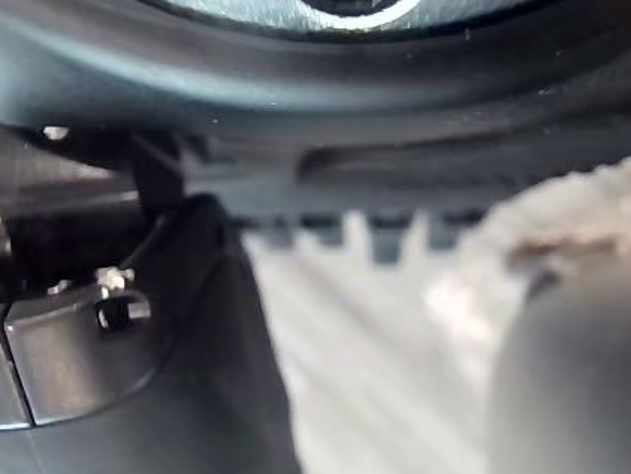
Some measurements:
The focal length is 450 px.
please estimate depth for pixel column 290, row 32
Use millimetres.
The distance from the camera to pixel column 290, row 32 is 51 mm.
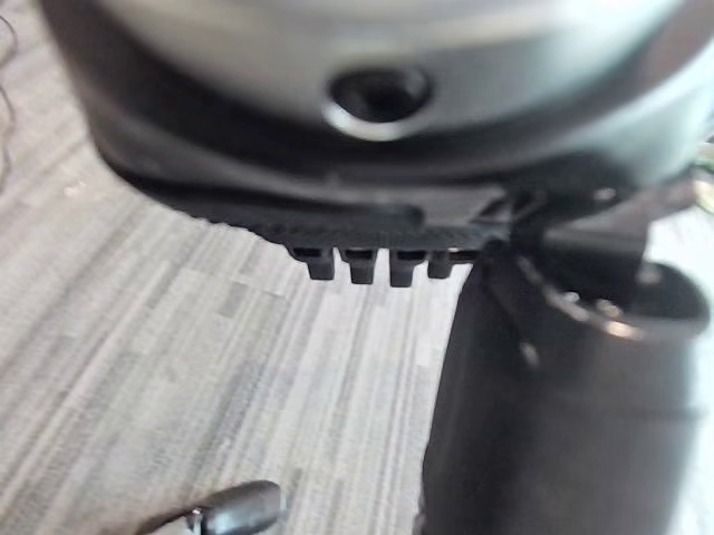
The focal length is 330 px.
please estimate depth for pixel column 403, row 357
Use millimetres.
The distance from the camera to pixel column 403, row 357 is 716 mm.
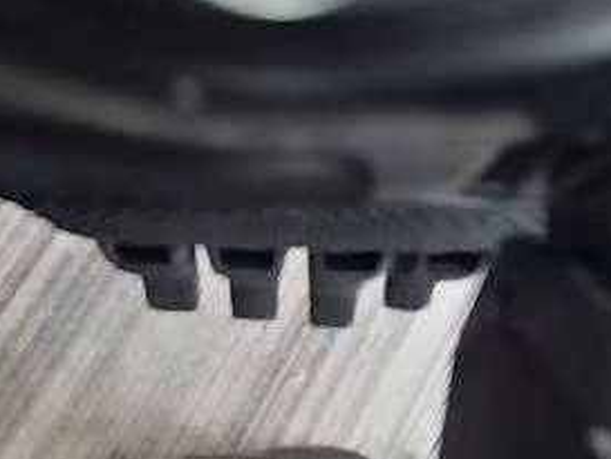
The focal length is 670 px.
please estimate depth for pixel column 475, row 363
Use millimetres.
The distance from the camera to pixel column 475, row 363 is 53 mm.
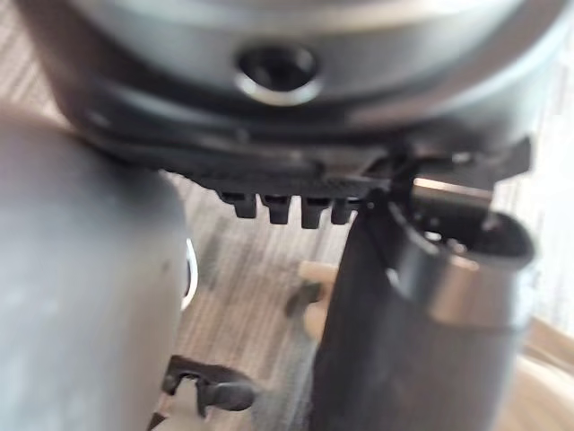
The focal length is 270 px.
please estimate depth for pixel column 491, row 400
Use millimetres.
The distance from the camera to pixel column 491, row 400 is 46 mm.
